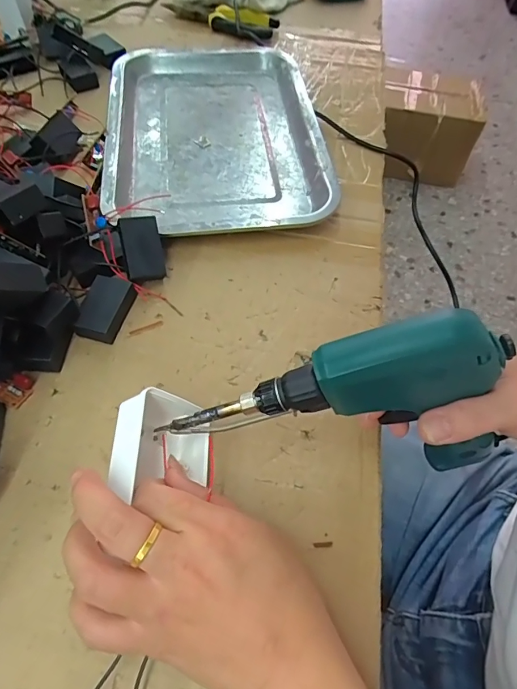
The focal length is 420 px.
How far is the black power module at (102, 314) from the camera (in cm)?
32.2
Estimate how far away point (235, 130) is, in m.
0.428
